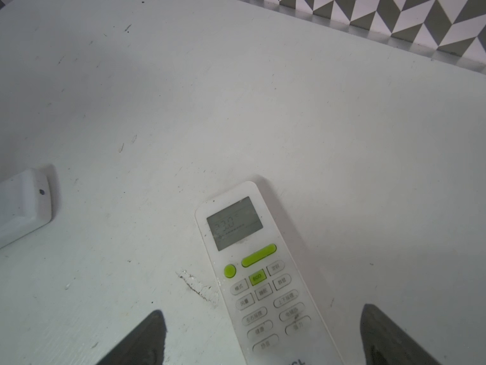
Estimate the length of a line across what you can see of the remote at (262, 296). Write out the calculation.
Real size ~ 5.4 cm
Edge pixels: (228, 312), (301, 278)
Size in the image = sqrt((301 - 228)**2 + (312 - 278)**2) = 81 px
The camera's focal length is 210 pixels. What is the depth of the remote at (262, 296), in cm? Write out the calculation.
Distance = focal length * real size / size in the image = 210 * 5.4 / 81 = 14.0 cm
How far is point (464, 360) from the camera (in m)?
0.132
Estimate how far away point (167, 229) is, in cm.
18.1
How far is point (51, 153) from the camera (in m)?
0.224
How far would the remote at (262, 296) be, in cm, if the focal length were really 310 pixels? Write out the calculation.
Distance = focal length * real size / size in the image = 310 * 5.4 / 81 = 20.7 cm
